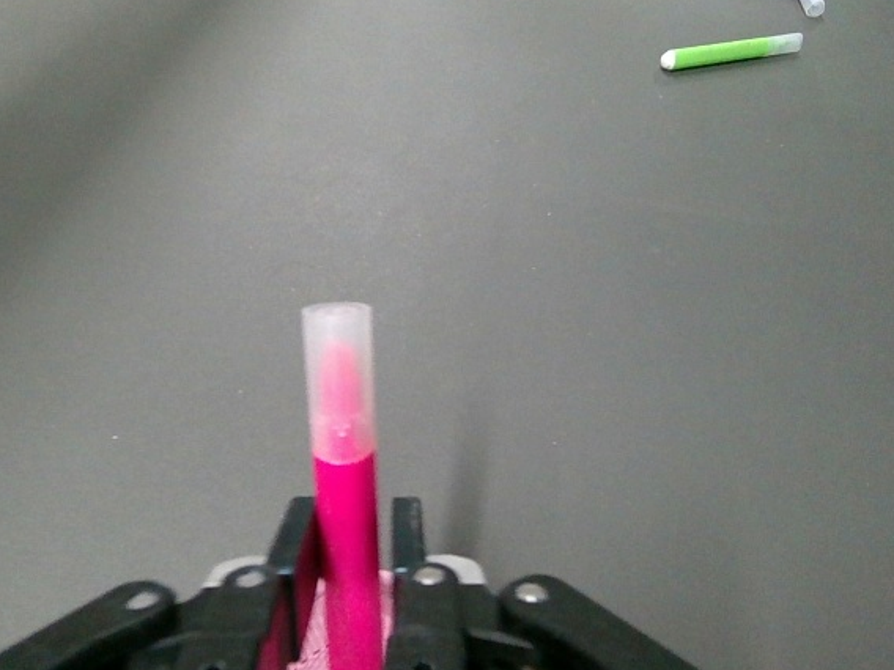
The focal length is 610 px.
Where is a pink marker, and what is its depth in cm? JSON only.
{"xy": [336, 329], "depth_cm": 13.3}
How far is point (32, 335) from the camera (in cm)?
34.3
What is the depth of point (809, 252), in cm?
39.4
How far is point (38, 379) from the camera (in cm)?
32.7
